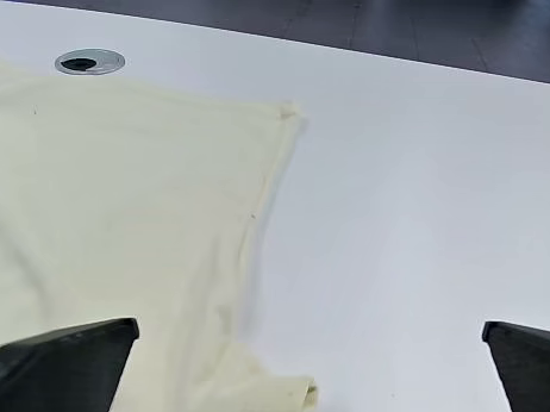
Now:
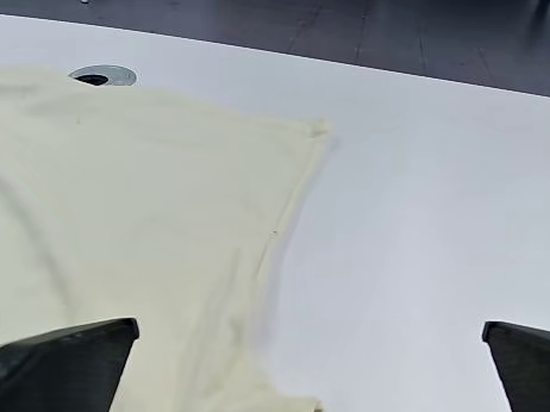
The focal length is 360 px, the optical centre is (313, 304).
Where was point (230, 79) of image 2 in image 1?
[218, 63]
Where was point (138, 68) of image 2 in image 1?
[125, 52]
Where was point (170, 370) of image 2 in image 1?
[157, 357]
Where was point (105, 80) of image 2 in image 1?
[93, 64]
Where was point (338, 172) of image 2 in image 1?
[328, 157]
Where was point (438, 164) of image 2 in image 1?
[430, 150]
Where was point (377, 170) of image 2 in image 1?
[368, 156]
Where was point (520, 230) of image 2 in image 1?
[511, 215]
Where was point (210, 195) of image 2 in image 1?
[197, 181]
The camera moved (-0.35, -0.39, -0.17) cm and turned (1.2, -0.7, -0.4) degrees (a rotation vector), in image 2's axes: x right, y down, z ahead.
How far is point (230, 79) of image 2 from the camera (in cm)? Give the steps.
Match in image 1: (218, 63)
Lens distortion: small
Without the rotation = (218, 63) rotated by (-1.2, 0.7, 0.4) degrees = (226, 74)
Disparity in y = 74 − 79 = -5 px, too small to triangulate
Depth ≈ 36.3 cm
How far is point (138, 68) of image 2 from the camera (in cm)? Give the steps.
Match in image 1: (125, 52)
Lens distortion: small
Without the rotation = (125, 52) rotated by (-1.2, 0.7, 0.4) degrees = (135, 63)
Disparity in y = 63 − 68 = -5 px, too small to triangulate
Depth ≈ 36.2 cm
